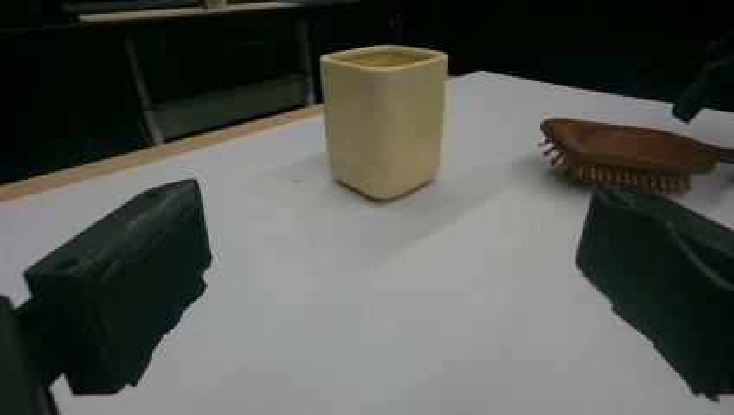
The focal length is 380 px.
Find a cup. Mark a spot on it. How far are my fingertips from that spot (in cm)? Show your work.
Where the fingertips would meet: pixel (401, 229), depth: about 11.2 cm
Cup: pixel (383, 82), depth: about 25.8 cm
Forward = object depth - fingertip depth = 25.8 - 11.2 = 14.6 cm
Right of the fingertips: about 0.2 cm
Down from the fingertips: about -9.2 cm
Distance = sqrt(forward^2 + right^2 + down^2) = sqrt(14.6^2 + 0.2^2 + (-9.2)^2) = 17.3 cm
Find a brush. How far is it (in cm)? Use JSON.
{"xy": [603, 153], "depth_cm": 30.7}
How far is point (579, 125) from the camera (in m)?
0.346
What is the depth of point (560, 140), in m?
0.332
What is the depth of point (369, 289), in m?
0.229
